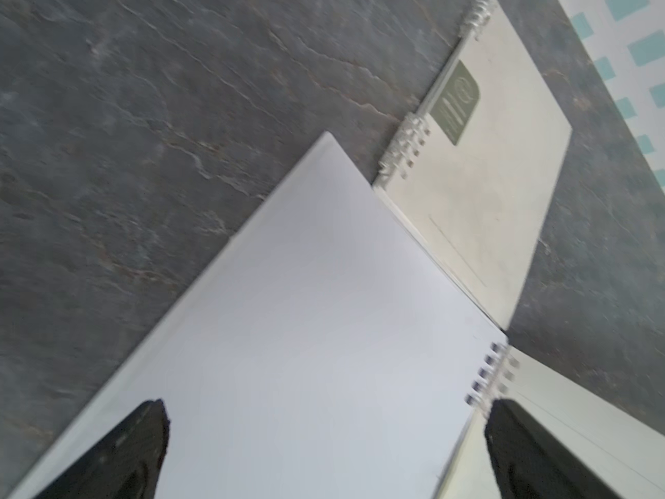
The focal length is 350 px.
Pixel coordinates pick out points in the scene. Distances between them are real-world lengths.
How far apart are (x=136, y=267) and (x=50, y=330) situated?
0.118 ft

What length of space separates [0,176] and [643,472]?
342 mm

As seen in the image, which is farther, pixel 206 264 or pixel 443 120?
pixel 443 120

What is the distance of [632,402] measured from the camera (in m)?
0.38

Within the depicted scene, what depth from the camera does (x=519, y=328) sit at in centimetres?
28.3

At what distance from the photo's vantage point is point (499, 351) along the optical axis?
0.27 m

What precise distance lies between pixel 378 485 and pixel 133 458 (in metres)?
0.16

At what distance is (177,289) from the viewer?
0.15 m

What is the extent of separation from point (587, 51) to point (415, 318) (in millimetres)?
378

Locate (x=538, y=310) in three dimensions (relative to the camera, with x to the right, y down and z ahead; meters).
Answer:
(0.172, 0.047, 0.299)

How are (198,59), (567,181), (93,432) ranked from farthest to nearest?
1. (567,181)
2. (198,59)
3. (93,432)

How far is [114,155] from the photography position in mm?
144

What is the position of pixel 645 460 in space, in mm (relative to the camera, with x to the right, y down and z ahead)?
(179, 112, 210)

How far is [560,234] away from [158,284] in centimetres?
33.9

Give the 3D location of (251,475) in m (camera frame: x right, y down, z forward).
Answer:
(-0.038, 0.099, 0.167)

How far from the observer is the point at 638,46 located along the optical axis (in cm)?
39.0

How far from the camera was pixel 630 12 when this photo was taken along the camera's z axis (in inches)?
14.60

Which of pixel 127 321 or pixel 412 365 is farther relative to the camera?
pixel 412 365

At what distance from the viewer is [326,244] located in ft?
0.64

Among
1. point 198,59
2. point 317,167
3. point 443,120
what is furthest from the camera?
point 443,120

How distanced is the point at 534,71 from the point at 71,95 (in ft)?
1.19

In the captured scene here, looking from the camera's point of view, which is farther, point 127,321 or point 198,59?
point 198,59

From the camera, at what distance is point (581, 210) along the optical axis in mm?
351
